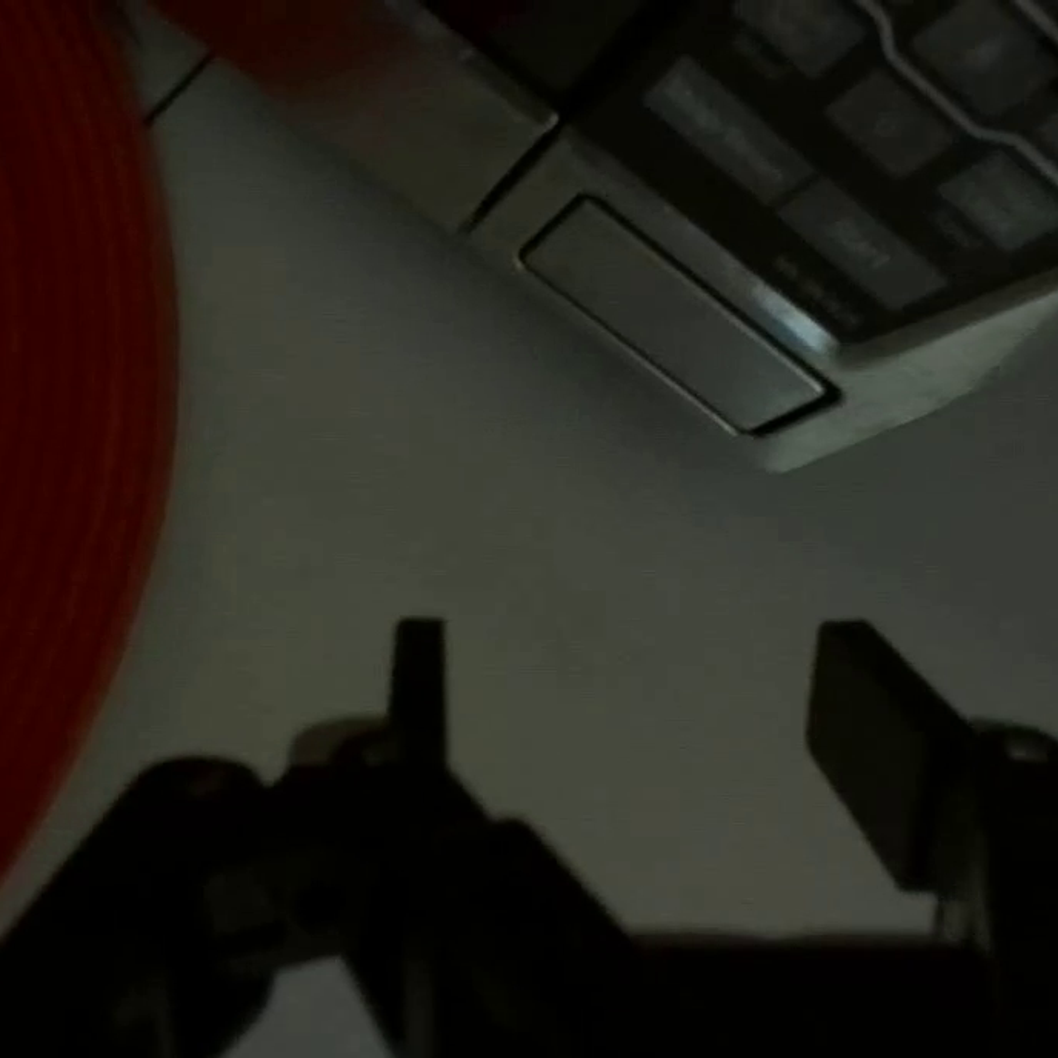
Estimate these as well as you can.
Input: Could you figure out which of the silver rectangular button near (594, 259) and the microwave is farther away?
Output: The silver rectangular button.
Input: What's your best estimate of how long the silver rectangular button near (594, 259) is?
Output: ~61 mm.
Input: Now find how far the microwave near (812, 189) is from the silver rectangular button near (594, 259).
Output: ~47 mm.
